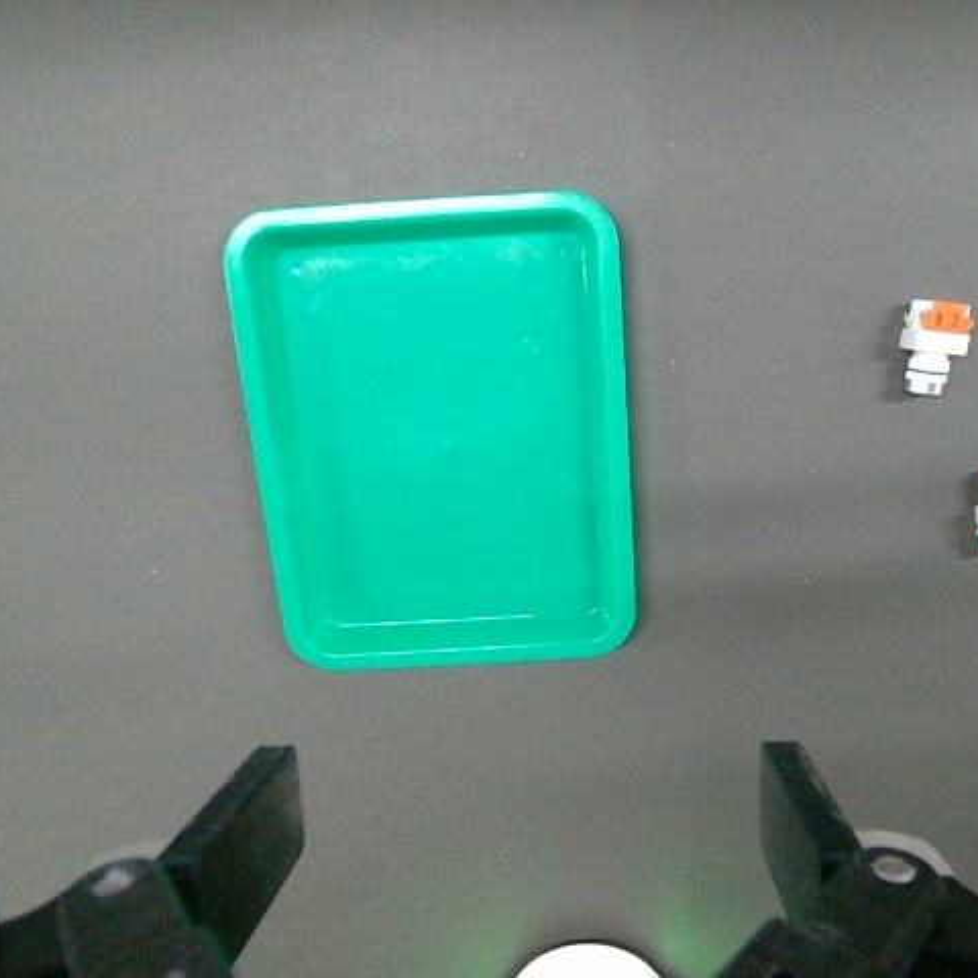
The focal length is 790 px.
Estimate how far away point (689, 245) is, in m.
0.545
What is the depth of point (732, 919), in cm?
68.8
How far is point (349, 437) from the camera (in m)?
0.578
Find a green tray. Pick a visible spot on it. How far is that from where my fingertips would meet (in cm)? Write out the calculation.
Where the fingertips would meet: at (533, 796), depth: about 16.4 cm
Green tray: at (435, 361), depth: about 56.4 cm
Forward = object depth - fingertip depth = 56.4 - 16.4 = 40.0 cm
Right of the fingertips: about -9.5 cm
Down from the fingertips: about -15.9 cm
Total distance = sqrt(forward^2 + right^2 + down^2) = sqrt(40.0^2 + (-9.5)^2 + (-15.9)^2) = 44.1 cm
